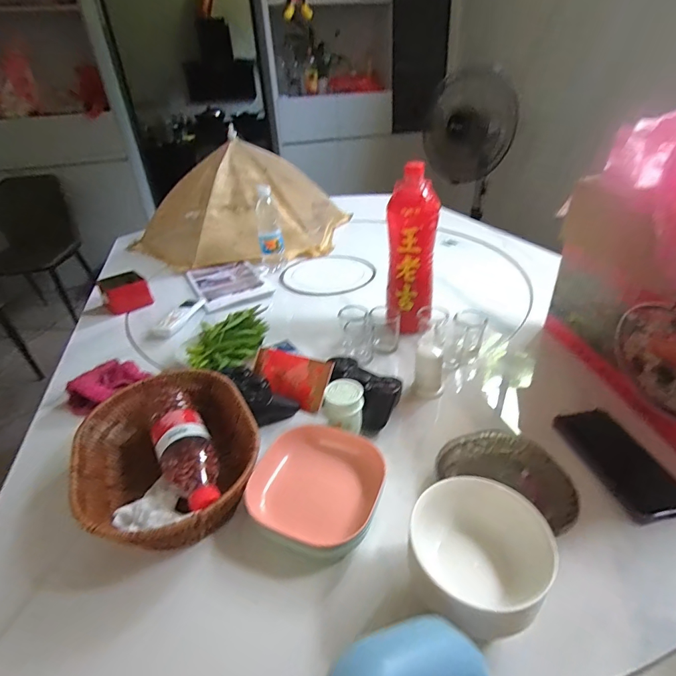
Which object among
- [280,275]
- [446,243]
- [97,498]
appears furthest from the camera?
[446,243]

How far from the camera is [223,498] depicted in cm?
40.6

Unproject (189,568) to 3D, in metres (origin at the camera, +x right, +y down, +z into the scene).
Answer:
(-0.156, 0.243, 0.421)

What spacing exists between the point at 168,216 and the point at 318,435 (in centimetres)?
125.3

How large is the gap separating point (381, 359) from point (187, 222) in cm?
108.6

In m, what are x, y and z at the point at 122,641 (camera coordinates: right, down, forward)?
(-0.206, 0.290, 0.381)

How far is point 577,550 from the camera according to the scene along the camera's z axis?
0.392 meters

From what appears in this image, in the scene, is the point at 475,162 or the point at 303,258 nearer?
the point at 303,258

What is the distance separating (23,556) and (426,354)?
0.557 metres

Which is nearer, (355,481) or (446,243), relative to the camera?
(355,481)

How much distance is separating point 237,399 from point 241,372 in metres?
0.094

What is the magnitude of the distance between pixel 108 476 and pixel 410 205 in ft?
1.939

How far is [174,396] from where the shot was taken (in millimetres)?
563

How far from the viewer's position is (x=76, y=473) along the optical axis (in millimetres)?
448

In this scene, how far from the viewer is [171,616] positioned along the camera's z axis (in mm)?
398

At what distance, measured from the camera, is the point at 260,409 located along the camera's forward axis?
54.9 centimetres

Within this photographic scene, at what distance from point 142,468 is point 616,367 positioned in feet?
2.269

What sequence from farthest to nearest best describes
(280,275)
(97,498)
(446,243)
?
(446,243)
(280,275)
(97,498)

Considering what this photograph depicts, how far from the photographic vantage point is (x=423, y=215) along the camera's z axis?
2.196 ft

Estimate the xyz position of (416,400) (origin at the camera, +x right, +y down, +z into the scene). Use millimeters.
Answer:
(121, 97, 616)

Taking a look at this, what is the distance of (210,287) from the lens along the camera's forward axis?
1055 mm

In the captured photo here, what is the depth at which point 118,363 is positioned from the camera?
2.305 feet
